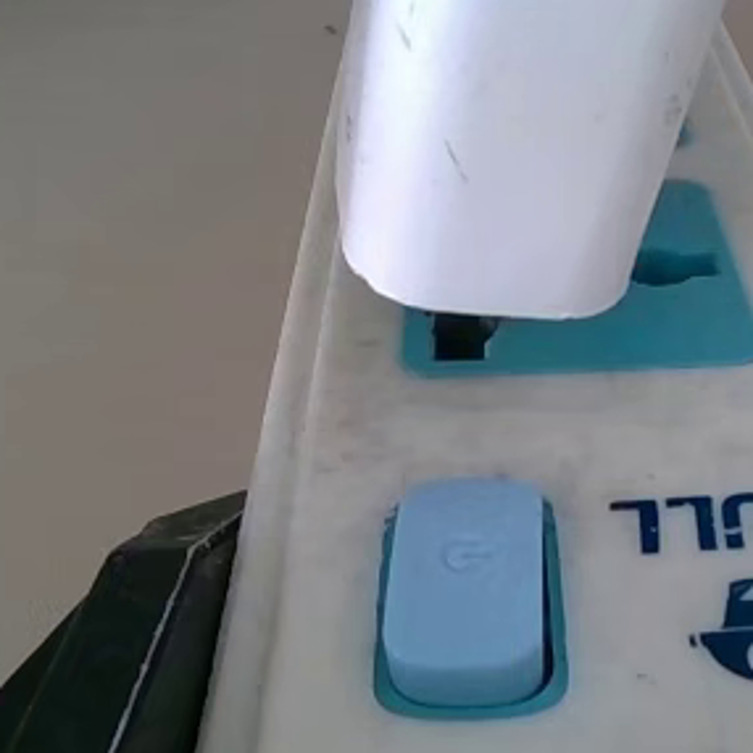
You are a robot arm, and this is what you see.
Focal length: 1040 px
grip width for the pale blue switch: 1.1 cm
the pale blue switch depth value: 7.2 cm
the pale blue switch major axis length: 1.6 cm
